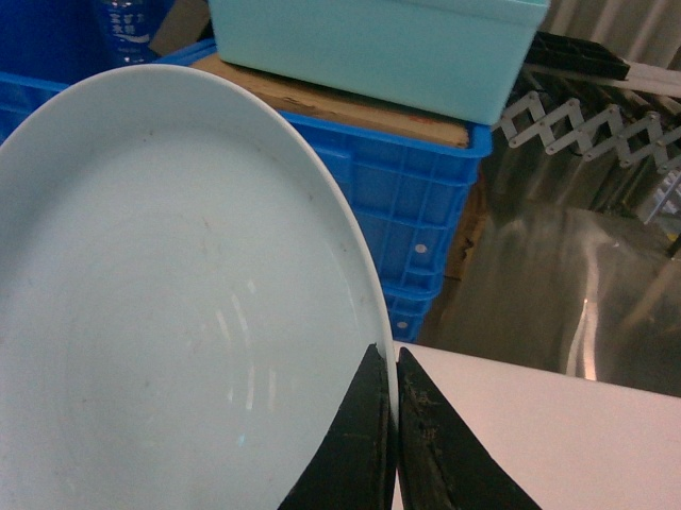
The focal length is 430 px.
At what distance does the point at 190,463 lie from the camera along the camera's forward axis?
4.86 inches

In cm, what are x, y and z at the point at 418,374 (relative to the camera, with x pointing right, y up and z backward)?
(1.4, -2.2, -8.6)

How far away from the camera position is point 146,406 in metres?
0.134

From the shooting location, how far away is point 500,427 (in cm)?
39.6

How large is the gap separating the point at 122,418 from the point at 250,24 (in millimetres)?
396

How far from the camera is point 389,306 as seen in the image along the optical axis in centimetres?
45.8

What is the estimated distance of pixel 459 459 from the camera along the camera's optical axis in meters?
0.067

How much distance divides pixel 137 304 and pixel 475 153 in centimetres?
29.1

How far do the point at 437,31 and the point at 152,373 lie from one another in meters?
0.355

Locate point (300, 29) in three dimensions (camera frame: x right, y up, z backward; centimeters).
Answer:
(-4.3, 22.0, -39.8)

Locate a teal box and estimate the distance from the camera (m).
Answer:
(372, 44), 0.385 m

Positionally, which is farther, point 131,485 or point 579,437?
point 579,437

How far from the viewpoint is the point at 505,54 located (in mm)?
357

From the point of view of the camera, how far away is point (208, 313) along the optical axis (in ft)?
0.422

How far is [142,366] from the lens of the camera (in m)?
0.136

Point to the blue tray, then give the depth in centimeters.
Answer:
(399, 228), 40.3 centimeters

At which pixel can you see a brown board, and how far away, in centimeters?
(341,107), 40.9 centimeters

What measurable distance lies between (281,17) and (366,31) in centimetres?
8.4

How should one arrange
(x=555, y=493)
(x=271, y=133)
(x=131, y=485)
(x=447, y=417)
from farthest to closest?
(x=555, y=493) > (x=131, y=485) > (x=271, y=133) > (x=447, y=417)

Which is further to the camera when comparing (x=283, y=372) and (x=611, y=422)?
(x=611, y=422)
